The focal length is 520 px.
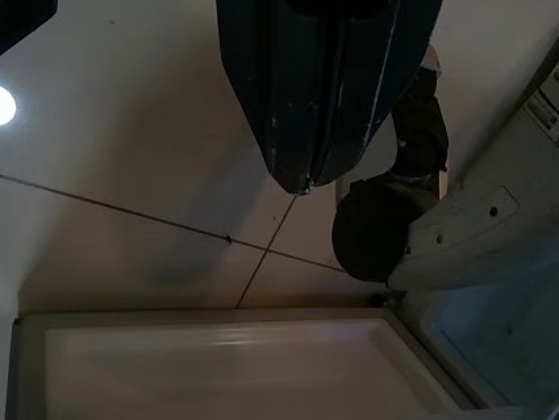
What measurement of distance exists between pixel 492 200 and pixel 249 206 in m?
0.361

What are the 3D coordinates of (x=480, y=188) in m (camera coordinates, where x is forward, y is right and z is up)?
(0.354, 0.134, 0.014)

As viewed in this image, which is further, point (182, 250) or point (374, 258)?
point (182, 250)

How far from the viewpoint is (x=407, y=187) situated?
441mm

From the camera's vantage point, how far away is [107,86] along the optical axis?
1.682 ft

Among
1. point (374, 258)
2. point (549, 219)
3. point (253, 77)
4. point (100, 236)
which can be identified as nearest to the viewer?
point (253, 77)

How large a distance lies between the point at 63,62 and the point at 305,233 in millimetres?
374

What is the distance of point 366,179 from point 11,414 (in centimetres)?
39.7

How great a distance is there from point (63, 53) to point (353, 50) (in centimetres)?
47.5

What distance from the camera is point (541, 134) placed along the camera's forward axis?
1.036 feet

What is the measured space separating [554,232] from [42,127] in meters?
0.450

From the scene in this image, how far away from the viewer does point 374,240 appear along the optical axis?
435 millimetres

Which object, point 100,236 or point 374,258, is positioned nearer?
point 374,258

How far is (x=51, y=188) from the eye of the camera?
54.0cm

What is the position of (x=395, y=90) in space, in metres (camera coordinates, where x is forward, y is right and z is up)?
(0.079, 0.017, 0.018)

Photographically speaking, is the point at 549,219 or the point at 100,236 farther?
the point at 100,236

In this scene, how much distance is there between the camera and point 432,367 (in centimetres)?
71.6

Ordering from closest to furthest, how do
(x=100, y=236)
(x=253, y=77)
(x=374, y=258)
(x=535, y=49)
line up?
(x=253, y=77) < (x=374, y=258) < (x=100, y=236) < (x=535, y=49)

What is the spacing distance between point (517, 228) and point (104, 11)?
0.391m

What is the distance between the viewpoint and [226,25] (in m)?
0.071

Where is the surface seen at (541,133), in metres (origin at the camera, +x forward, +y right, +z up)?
(0.316, 0.155, 0.045)

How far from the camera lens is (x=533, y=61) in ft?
2.619

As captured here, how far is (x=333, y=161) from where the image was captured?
95mm
